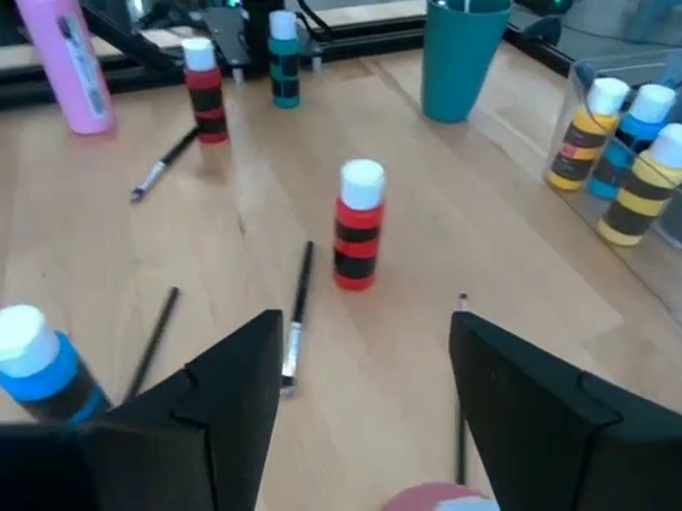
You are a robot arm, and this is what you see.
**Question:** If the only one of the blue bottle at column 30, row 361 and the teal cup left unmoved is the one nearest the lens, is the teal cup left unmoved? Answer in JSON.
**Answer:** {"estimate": "no"}

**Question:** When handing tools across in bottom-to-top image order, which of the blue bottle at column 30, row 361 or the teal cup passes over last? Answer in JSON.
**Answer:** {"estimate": "the teal cup"}

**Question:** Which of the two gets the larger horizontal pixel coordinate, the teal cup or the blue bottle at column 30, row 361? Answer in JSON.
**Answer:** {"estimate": "the teal cup"}

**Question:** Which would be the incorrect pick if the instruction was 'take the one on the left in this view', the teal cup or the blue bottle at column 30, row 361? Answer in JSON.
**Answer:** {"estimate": "the teal cup"}

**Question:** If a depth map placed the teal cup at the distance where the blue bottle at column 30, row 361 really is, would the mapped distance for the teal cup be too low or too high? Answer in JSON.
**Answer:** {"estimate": "too low"}

